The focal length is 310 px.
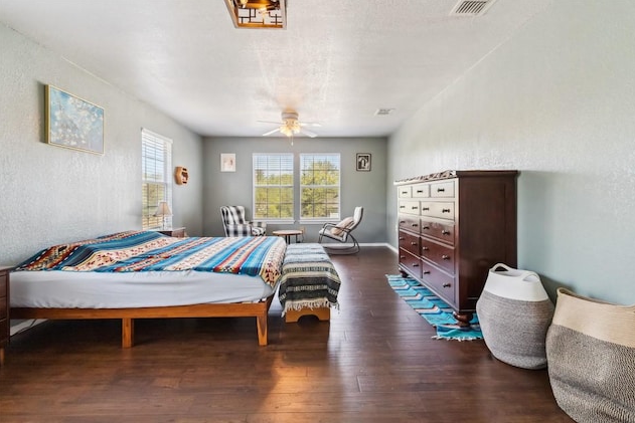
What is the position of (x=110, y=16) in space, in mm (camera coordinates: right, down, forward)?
(-1525, -1437, 2282)

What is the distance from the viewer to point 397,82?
3641 mm

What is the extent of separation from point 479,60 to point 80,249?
3.99 m

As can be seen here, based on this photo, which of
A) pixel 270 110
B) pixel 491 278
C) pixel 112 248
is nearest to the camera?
pixel 491 278

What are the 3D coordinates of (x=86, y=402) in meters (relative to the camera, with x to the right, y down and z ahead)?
(-1.22, 1.01, 1.64)

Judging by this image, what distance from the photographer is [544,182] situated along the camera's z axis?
2.24 m

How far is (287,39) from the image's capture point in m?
2.61

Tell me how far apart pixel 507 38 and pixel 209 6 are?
7.87 feet

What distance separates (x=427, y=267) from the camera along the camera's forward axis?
315cm

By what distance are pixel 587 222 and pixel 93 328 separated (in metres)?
3.72

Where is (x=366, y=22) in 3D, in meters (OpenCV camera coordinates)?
(0.38, -1.44, 2.35)

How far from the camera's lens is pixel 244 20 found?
234 cm

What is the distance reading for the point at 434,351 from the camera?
2151mm

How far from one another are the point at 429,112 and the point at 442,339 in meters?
3.24

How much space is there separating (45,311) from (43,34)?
2204mm

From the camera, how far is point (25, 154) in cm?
255

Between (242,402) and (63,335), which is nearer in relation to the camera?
(242,402)

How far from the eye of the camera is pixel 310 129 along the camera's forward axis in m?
6.04

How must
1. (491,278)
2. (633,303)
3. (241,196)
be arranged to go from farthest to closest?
(241,196), (491,278), (633,303)

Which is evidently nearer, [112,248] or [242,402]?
[242,402]

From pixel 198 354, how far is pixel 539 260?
255 centimetres

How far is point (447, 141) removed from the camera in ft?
12.7

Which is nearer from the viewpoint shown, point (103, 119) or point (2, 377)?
point (2, 377)
